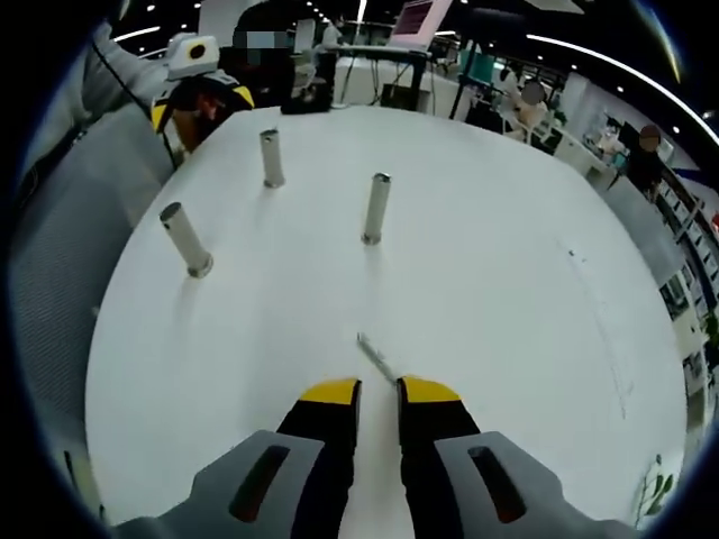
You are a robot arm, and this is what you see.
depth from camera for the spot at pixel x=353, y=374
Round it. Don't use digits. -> Fourteen centimetres
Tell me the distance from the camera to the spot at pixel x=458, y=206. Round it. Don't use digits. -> Twenty-six centimetres
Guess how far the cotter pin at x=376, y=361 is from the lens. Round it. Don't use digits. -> Fifteen centimetres
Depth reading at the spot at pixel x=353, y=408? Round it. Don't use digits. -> Eight centimetres
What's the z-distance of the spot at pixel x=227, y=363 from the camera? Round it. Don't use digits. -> Thirteen centimetres
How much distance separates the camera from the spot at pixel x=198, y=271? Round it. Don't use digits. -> Sixteen centimetres
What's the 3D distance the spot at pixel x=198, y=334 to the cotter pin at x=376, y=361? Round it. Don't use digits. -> Thirteen centimetres
